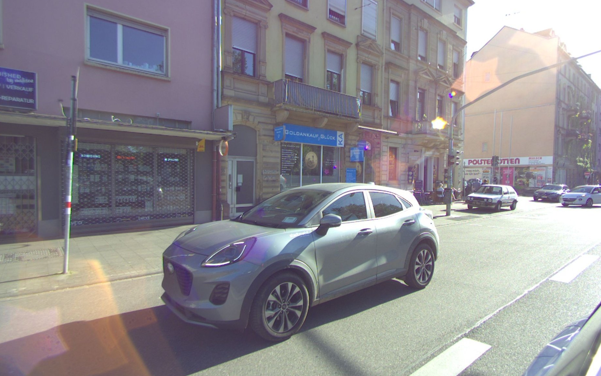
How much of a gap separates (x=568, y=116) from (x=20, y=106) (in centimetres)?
5642

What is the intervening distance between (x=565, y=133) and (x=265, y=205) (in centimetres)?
5245

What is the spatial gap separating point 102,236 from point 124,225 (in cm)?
115

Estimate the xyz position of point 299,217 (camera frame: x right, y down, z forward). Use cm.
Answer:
(-1, 33, 377)

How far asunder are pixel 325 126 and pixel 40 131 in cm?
1026

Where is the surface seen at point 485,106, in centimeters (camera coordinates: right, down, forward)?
(2743, -1157, 4765)

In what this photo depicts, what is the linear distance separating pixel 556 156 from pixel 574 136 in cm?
686

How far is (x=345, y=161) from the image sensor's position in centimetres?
1570

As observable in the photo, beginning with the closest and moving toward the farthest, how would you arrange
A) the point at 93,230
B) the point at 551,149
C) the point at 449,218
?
1. the point at 93,230
2. the point at 449,218
3. the point at 551,149

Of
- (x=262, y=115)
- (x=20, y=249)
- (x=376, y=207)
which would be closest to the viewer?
(x=376, y=207)

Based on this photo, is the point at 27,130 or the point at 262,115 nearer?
the point at 27,130

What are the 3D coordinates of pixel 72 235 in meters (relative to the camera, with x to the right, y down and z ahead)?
(-5.97, 1.20, 8.41)

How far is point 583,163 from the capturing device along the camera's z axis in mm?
49427

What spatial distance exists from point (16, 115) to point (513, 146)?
5206 centimetres

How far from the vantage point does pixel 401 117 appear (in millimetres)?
18363

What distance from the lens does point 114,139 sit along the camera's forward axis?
29.6 ft

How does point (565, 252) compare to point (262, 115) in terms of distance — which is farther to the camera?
point (262, 115)

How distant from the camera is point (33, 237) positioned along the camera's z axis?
8.07 m

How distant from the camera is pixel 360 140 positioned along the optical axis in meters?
16.6

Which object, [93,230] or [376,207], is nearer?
[376,207]

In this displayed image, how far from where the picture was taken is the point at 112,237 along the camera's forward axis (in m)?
8.24

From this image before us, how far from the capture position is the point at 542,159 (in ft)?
137

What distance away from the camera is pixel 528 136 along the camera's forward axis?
43167 millimetres
